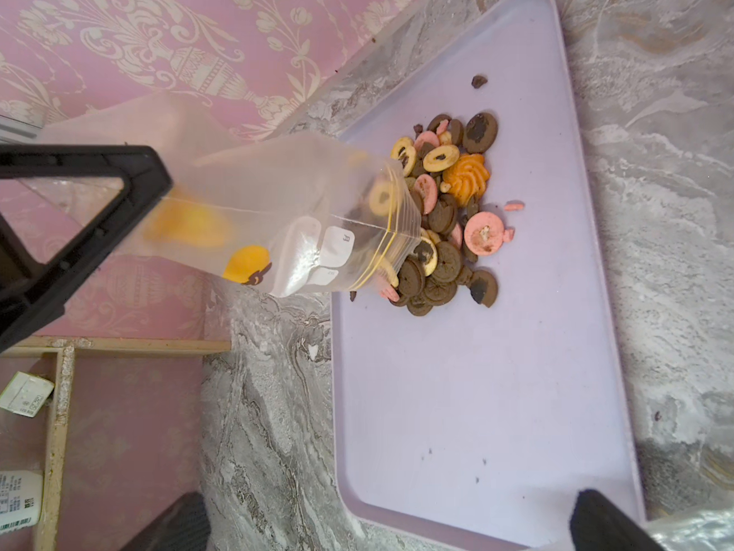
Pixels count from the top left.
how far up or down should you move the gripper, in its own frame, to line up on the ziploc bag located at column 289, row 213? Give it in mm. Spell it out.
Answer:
up by thirty-seven millimetres
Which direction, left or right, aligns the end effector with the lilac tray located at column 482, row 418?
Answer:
right
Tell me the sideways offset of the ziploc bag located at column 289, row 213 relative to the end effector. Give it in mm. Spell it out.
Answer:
left by fifty-two millimetres
